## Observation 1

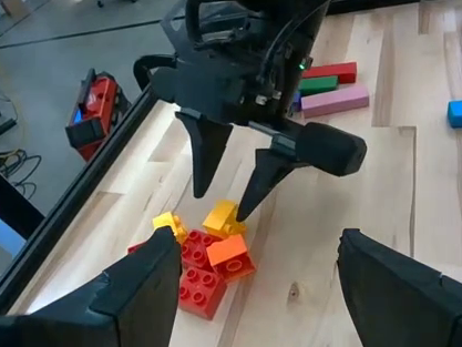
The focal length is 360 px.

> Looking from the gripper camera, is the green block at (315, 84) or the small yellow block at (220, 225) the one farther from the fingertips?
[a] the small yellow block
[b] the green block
[b] the green block
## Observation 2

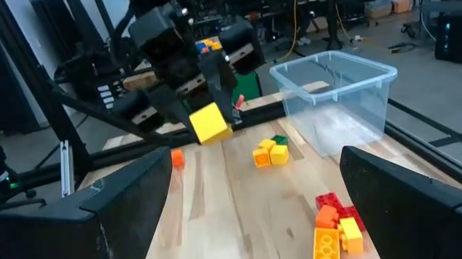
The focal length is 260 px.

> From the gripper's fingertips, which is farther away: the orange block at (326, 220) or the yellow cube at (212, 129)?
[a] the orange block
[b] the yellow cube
[a] the orange block
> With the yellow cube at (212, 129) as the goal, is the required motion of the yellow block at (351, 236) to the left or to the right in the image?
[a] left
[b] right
[a] left
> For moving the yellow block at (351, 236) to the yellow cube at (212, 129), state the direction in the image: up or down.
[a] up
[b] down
[a] up
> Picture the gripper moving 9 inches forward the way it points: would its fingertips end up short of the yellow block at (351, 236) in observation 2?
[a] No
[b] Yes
[a] No
